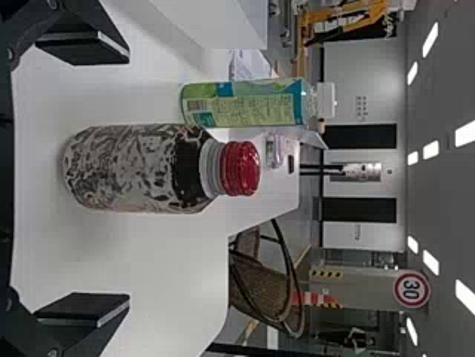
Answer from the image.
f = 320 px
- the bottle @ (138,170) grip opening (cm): 5.9
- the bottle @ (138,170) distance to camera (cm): 20.6
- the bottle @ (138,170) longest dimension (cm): 13.5
